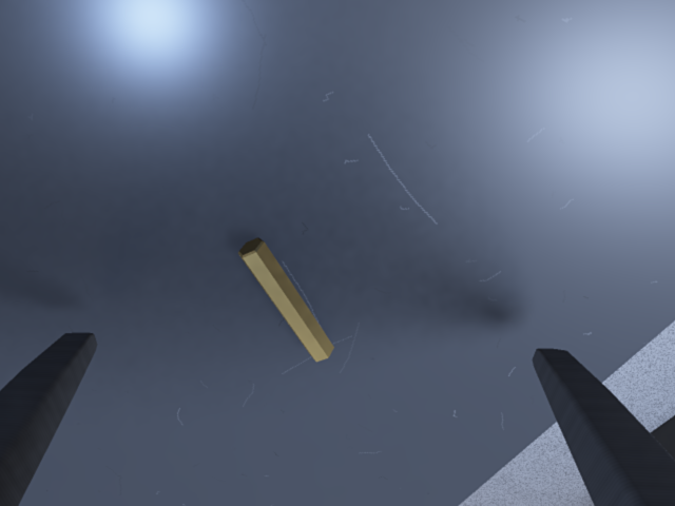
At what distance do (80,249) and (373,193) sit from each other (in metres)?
0.072

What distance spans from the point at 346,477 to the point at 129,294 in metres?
0.102

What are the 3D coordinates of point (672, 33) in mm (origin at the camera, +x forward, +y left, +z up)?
(87, -59, 39)

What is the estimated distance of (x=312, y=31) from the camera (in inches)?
3.31

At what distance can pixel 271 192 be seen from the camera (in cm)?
10.2

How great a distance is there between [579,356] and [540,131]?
7.0 centimetres

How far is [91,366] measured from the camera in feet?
0.431

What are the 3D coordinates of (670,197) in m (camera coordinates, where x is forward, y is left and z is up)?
(0.106, -0.071, 0.012)

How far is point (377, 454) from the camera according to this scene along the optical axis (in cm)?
15.8

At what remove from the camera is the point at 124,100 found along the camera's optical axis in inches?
3.52

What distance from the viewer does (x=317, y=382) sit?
0.137 meters

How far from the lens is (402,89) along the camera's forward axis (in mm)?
91

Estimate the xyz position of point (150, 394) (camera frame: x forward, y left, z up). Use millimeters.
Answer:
(139, 58, -44)

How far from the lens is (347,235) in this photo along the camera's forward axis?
109 millimetres

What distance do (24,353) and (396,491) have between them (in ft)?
0.436

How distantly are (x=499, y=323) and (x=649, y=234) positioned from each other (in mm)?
39

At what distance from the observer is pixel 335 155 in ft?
0.320
